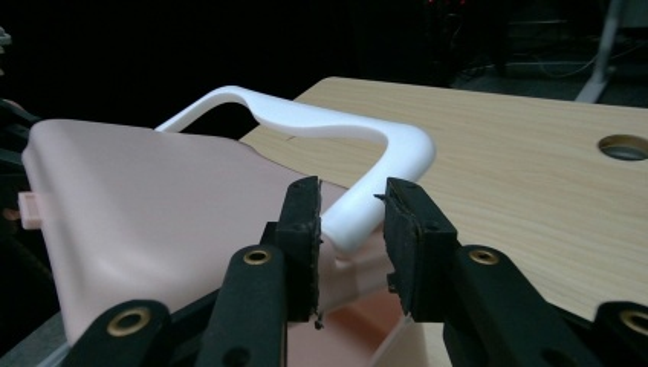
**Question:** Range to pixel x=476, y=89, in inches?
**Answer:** 67.6

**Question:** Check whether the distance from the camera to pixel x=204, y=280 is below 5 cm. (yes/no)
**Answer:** No.

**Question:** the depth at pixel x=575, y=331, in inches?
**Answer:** 2.4

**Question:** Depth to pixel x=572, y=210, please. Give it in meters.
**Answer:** 0.332

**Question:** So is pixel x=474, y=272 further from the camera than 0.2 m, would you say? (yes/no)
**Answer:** No.

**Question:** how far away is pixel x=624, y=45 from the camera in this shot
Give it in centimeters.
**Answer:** 151.5

